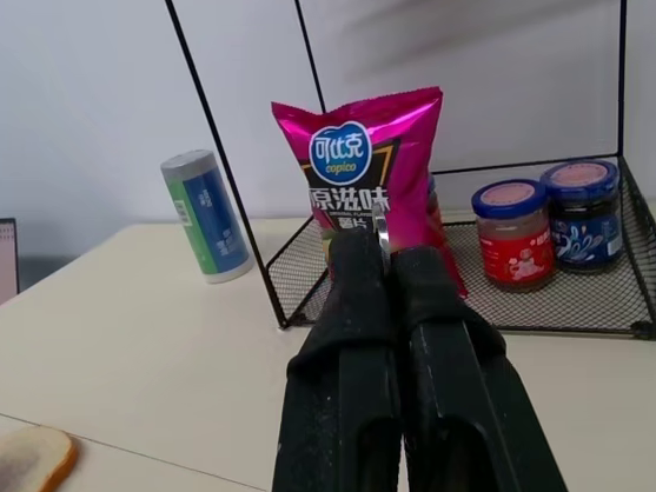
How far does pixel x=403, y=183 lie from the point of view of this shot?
34.1 centimeters

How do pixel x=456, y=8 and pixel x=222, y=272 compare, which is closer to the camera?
Pixel x=456, y=8

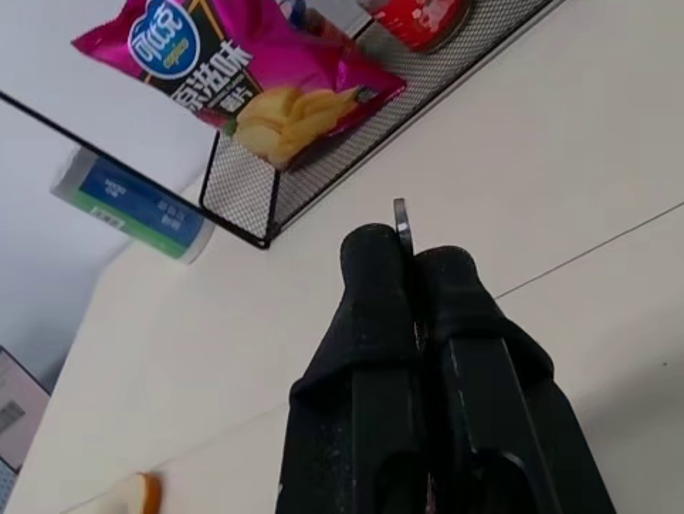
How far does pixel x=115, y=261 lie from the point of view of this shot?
81.5 centimeters

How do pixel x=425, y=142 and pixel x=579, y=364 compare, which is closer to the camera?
Pixel x=579, y=364

